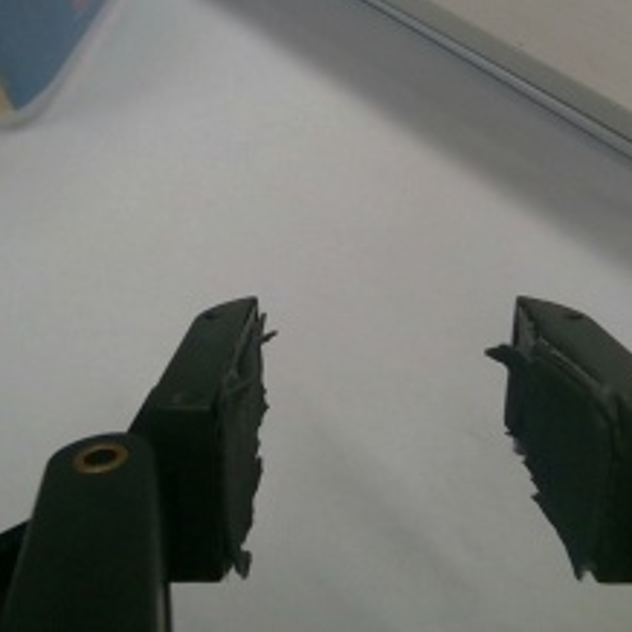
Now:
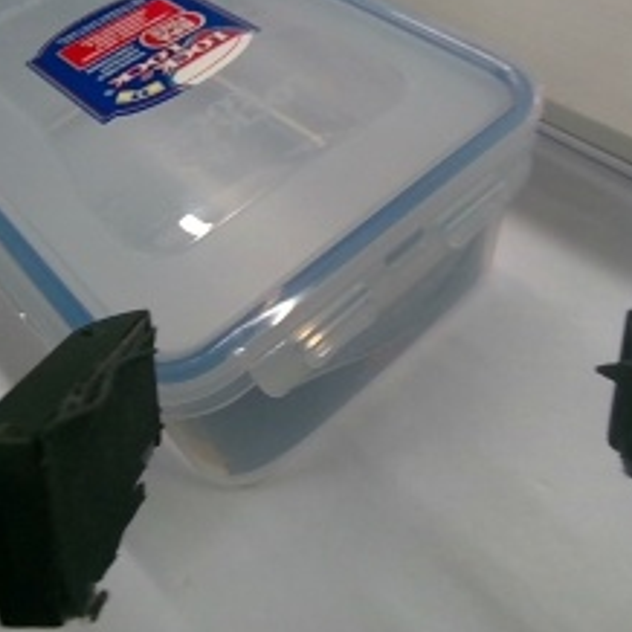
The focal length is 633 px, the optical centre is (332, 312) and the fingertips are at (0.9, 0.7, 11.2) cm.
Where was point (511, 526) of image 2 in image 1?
[436, 476]
